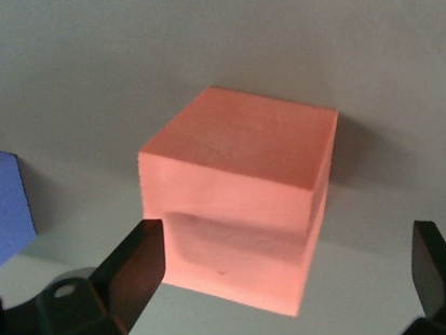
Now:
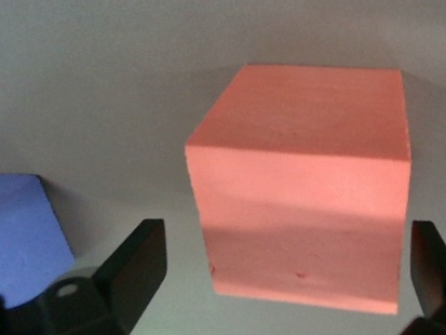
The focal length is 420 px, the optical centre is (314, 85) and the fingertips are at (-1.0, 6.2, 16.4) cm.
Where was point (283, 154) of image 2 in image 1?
[216, 170]
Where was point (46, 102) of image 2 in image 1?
[33, 92]
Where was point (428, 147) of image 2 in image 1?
[356, 180]
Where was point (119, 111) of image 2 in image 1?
[95, 109]
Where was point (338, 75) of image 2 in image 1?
[284, 108]
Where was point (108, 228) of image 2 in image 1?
[70, 210]
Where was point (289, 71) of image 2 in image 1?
[244, 99]
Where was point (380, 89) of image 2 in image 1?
[314, 125]
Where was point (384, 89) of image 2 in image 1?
[318, 126]
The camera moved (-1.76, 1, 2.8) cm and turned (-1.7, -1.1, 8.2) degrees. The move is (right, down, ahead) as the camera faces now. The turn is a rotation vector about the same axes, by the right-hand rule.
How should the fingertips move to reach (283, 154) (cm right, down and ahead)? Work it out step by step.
Match in image 1: (216, 170)
Lens distortion: small
Without the rotation = (216, 170) rotated by (1.7, 1.1, -8.2) degrees = (237, 169)
Disparity in x = 237 - 283 = -46 px
Pixels from centre = 237 - 314 = -77 px
Depth = (focal length * move right - pixels from centre * move ahead) / disparity = (420 * (-1.76) - (-77) * 2.8) / (-46) = (-739.2 - (-215.6)) / (-46) = -523.6 / (-46) = 11.4 cm
Right of the camera = (x - centre x) * depth / focal length = (283 - 314) * 11.4 / 420 = -0.8 cm
Down from the camera = (y - centre y) * depth / focal length = (154 - 85) * 11.4 / 420 = 1.9 cm
Offset = (right, down, depth) - fingertips = (-0.8, 1.9, 11.4) - (-1.0, 6.2, 16.4) = (0.2, -4.3, -5.0) cm
Between the fingers? no
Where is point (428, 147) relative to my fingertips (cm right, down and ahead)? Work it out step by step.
Match in image 1: (356, 180)
Lens distortion: small
Without the rotation = (356, 180) rotated by (1.7, 1.1, -8.2) degrees = (376, 160)
Disparity in x = 376 - 428 = -52 px
Pixels from centre = 376 - 314 = 62 px
Depth = (focal length * move right - pixels from centre * move ahead) / disparity = (420 * (-1.76) - 62 * 2.8) / (-52) = (-739.2 - 173.6) / (-52) = -912.8 / (-52) = 17.6 cm
Right of the camera = (x - centre x) * depth / focal length = (428 - 314) * 17.6 / 420 = 4.8 cm
Down from the camera = (y - centre y) * depth / focal length = (147 - 85) * 17.6 / 420 = 2.6 cm
Offset = (right, down, depth) - fingertips = (4.8, 2.6, 17.6) - (-1.0, 6.2, 16.4) = (5.8, -3.6, 1.2) cm
Between the fingers? no
